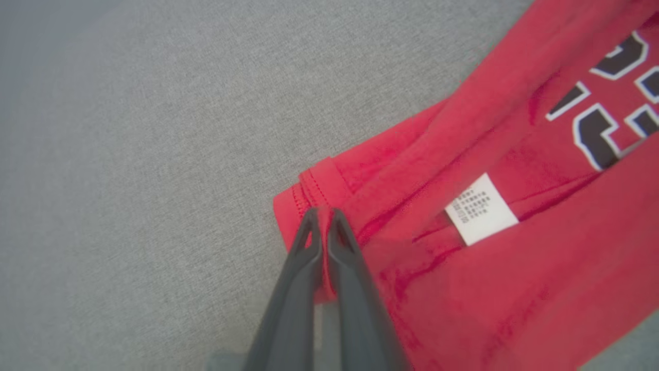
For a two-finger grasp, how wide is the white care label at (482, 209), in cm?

2.7 cm

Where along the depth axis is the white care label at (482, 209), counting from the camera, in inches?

4.7 in

